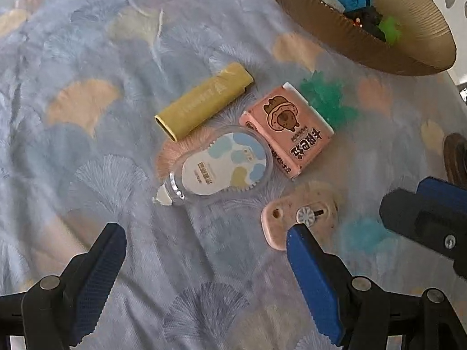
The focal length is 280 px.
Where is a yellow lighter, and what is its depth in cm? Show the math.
Pixel: (215, 93)
Opposite edges: (195, 87), (215, 113)
Size in the image = sqrt((215 - 195)**2 + (113 - 87)**2) = 33 px
Real size ~ 2.3 cm
Distance = focal length * real size / size in the image = 280 * 2.3 / 33 = 19.5 cm
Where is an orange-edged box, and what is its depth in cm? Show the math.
Pixel: (295, 131)
Opposite edges: (261, 98), (315, 157)
Size in the image = sqrt((315 - 261)**2 + (157 - 98)**2) = 80 px
Real size ~ 5.5 cm
Distance = focal length * real size / size in the image = 280 * 5.5 / 80 = 19.2 cm
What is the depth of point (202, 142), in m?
0.190
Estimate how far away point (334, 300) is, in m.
0.067
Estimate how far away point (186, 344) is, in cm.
14.1
